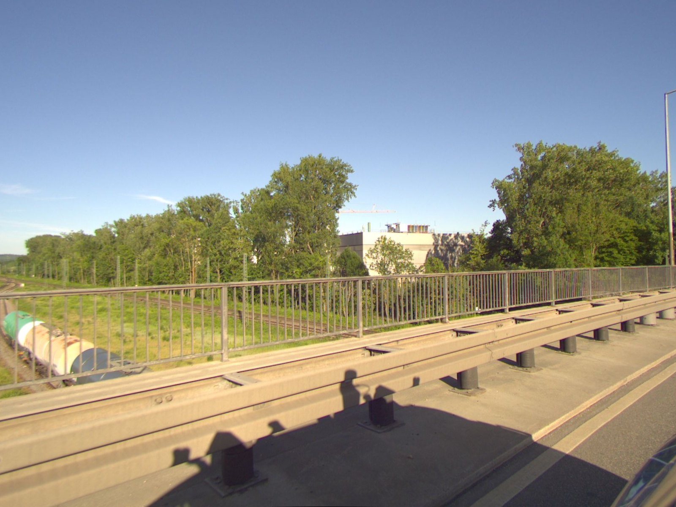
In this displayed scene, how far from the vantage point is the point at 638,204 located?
73.2m

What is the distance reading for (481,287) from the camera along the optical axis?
9595 millimetres

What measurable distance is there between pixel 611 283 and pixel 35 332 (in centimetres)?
4437

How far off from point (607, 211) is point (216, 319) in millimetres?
63787

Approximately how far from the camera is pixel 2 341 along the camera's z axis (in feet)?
180

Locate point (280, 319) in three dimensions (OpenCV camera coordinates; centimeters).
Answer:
(-1020, 1109, 7304)

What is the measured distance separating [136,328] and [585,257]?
66293 millimetres

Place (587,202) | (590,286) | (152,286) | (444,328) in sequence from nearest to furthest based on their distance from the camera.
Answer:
(152,286) → (590,286) → (444,328) → (587,202)

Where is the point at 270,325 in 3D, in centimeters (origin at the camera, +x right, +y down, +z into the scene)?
(-1030, 1059, 6337)

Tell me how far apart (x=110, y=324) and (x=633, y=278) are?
2752 inches

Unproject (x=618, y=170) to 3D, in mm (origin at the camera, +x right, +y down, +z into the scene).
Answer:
(52167, -14839, 79715)

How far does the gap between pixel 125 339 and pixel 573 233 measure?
66410 millimetres

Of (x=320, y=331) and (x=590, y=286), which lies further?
(x=320, y=331)

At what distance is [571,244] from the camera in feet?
200

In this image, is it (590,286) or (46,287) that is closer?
(46,287)

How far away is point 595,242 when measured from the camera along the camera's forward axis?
61011 millimetres

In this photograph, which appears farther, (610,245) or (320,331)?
(610,245)

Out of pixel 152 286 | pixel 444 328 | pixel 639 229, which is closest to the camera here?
pixel 152 286

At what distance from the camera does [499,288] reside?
10017mm

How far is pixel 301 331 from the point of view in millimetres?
59173

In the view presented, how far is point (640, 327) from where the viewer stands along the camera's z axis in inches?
316

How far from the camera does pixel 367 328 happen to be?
208 feet

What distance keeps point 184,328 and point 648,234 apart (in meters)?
70.7
